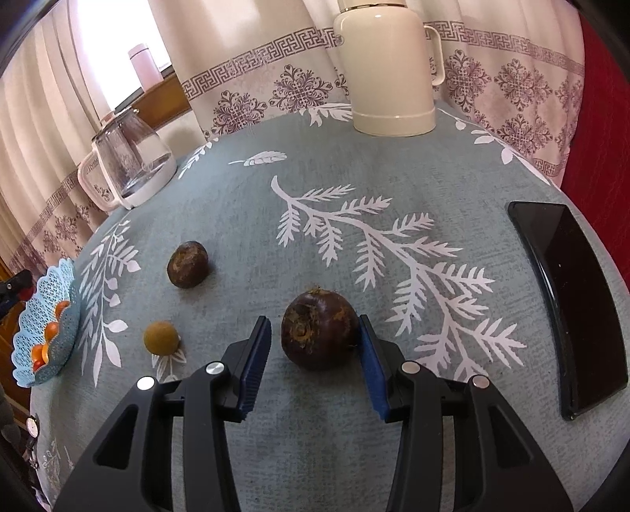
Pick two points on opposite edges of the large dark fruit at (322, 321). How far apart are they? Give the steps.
Actual size: about 4.1 cm
Endpoints: (307, 370), (332, 291)
Size in the image = sqrt((332 - 307)^2 + (370 - 291)^2) = 83 px
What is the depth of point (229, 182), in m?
0.291
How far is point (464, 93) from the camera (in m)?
0.362
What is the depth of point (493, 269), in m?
0.125
